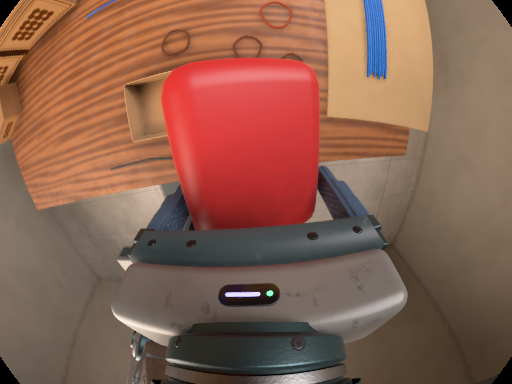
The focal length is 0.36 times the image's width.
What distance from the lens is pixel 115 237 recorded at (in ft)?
5.406

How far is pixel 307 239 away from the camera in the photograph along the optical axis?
0.226ft

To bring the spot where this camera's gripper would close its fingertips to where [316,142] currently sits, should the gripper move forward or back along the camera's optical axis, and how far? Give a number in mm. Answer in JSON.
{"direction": "back", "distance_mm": 51}

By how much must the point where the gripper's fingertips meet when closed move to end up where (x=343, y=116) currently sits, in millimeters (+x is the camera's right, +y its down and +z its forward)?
(305, -252, 386)

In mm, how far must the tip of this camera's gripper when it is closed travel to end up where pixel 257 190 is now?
56

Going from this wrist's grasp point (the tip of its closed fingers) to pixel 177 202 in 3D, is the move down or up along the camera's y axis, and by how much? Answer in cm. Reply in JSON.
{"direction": "down", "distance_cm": 1.8}

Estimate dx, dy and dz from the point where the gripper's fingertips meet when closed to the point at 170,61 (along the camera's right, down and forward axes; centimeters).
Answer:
(-26.1, -39.0, 25.6)

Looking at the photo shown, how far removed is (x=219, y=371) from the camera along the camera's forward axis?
0.027m

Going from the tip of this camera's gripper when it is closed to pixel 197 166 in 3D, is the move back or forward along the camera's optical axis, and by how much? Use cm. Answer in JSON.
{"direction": "back", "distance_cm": 7.5}

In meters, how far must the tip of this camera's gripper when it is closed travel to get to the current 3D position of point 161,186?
1.179

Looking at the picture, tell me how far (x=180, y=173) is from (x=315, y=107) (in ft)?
0.291

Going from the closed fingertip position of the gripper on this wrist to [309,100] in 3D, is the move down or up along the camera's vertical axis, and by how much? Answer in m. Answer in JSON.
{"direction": "up", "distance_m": 0.044}

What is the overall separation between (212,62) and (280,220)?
0.107 metres

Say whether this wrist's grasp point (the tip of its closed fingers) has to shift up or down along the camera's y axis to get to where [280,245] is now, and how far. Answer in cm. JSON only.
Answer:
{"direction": "down", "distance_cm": 3.1}

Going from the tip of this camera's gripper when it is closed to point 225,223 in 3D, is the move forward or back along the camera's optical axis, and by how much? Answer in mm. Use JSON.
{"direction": "back", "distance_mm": 55}

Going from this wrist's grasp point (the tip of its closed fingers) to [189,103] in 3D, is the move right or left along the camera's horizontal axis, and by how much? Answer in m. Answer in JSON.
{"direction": "left", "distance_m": 0.029}

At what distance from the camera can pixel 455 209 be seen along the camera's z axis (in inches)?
42.15

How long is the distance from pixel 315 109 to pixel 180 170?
0.087m

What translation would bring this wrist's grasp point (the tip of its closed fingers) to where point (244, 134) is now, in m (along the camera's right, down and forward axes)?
(-0.005, -0.019, -0.074)

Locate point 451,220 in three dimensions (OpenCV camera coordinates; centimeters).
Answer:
(207.2, 30.2, 112.5)
